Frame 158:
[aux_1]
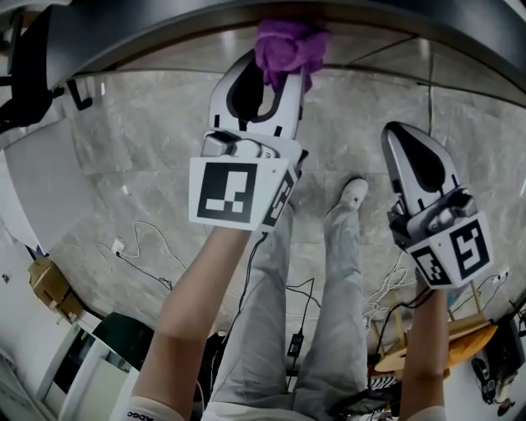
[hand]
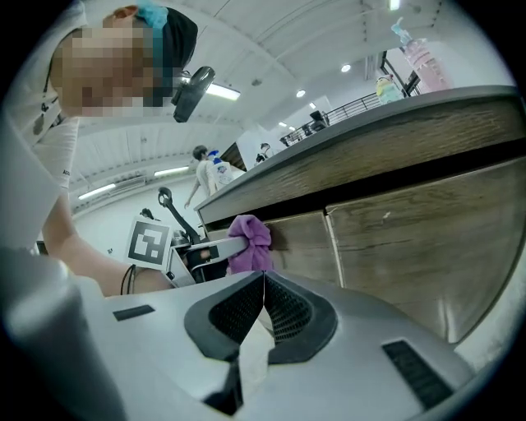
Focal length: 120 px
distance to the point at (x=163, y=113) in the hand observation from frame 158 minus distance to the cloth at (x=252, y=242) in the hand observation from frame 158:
1366 mm
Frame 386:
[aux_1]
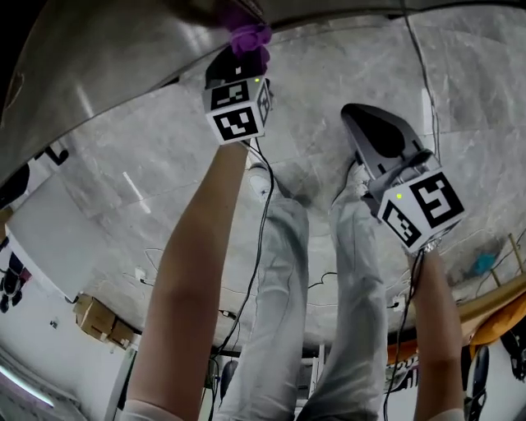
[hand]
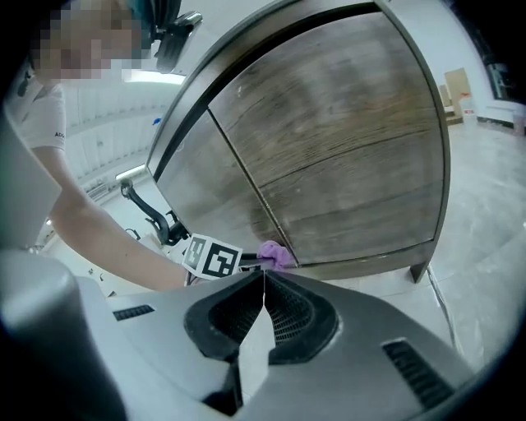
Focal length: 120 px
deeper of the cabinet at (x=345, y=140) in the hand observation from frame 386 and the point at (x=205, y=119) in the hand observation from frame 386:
the point at (x=205, y=119) in the hand observation from frame 386
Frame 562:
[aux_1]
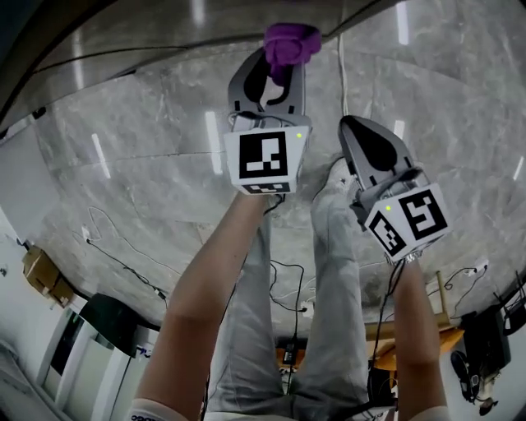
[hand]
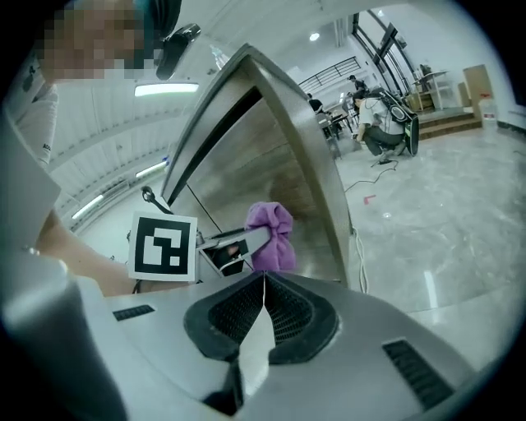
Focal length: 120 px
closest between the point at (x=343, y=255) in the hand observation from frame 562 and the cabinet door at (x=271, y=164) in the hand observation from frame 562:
the cabinet door at (x=271, y=164) in the hand observation from frame 562
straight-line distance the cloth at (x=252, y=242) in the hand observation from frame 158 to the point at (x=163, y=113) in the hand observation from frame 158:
2967 mm
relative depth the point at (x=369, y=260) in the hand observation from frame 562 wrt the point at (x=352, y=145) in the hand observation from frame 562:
-1536 mm
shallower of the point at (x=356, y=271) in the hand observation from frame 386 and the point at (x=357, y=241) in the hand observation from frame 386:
the point at (x=357, y=241) in the hand observation from frame 386
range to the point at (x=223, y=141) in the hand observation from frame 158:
3719 mm
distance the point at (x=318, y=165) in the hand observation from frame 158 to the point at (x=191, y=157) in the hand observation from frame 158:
4475 mm
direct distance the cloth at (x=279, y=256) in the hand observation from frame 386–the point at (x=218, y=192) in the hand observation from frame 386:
215 mm
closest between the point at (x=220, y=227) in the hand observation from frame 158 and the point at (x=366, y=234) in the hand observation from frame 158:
the point at (x=366, y=234) in the hand observation from frame 158
